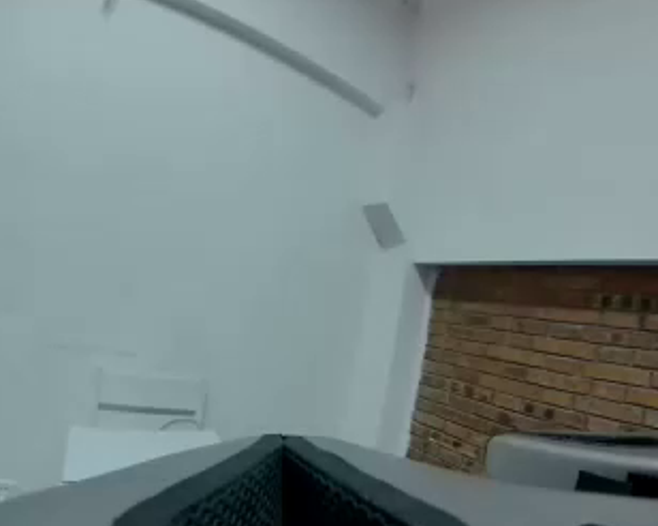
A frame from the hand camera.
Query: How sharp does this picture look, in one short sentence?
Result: The picture is rather soft and blurry, with little fine detail.
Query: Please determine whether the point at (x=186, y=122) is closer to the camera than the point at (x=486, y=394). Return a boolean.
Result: True
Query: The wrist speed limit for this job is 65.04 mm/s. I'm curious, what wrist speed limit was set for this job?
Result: 65.04 mm/s
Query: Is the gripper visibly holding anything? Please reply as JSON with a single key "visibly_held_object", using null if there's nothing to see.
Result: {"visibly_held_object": null}
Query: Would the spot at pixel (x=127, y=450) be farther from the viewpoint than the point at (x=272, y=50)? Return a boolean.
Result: False
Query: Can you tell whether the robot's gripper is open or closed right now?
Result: Not clear from this view
